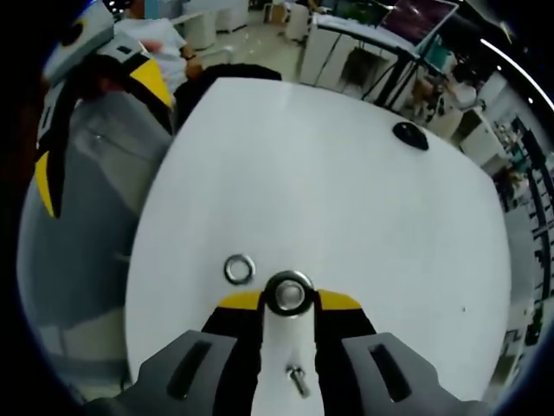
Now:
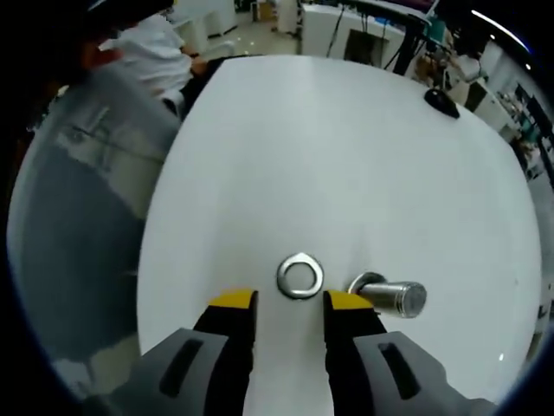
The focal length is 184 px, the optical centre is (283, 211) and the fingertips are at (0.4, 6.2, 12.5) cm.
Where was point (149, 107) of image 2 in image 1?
[149, 119]
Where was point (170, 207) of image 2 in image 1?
[160, 209]
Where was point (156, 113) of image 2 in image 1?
[153, 125]
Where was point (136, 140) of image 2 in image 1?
[134, 142]
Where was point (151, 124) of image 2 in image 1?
[148, 133]
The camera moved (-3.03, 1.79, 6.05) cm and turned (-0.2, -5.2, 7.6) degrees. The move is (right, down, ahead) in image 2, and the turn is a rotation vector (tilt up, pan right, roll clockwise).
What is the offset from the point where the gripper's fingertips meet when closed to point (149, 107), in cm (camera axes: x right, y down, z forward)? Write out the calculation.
Match in image 1: (149, 119)
Lens distortion: too large to triangulate
Depth ≈ 16.1 cm
Right of the camera ≈ -17.3 cm
Down from the camera ≈ -13.4 cm
From the fingertips = (right, down, depth) − fingertips = (-17.3, -13.4, 16.1) − (0.4, 6.2, 12.5) = (-17.7, -19.6, 3.6) cm
Between the fingers? no
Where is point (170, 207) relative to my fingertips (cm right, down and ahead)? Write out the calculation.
Match in image 1: (160, 209)
Lens distortion: too large to triangulate
Depth ≈ 15.0 cm
Right of the camera ≈ -10.7 cm
Down from the camera ≈ -0.3 cm
From the fingertips = (right, down, depth) − fingertips = (-10.7, -0.3, 15.0) − (0.4, 6.2, 12.5) = (-11.1, -6.5, 2.5) cm
Between the fingers? no
